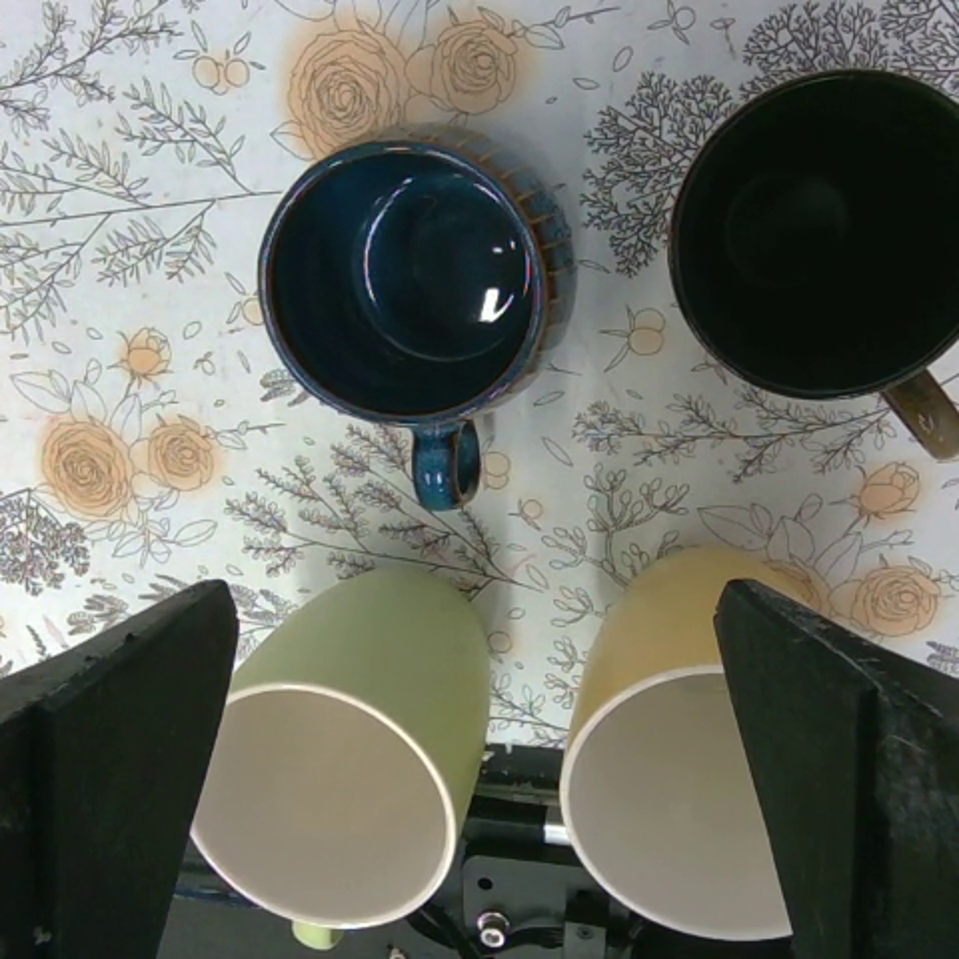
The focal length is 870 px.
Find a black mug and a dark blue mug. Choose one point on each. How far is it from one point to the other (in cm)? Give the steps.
Black mug: pixel (840, 218), depth ≈ 24.9 cm
Dark blue mug: pixel (416, 250), depth ≈ 27.9 cm
Gap across the image ≈ 12.5 cm
Depth gap = 27.9 − 24.9 = 3.0 cm
Total distance = √(gap across the image² + depth gap²) = √(12.5² + 3.0²) = 12.9 cm
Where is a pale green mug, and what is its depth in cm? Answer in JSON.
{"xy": [338, 854], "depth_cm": 26.2}
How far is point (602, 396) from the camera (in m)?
0.29
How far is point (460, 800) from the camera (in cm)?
23.3
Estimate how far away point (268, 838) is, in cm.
25.9
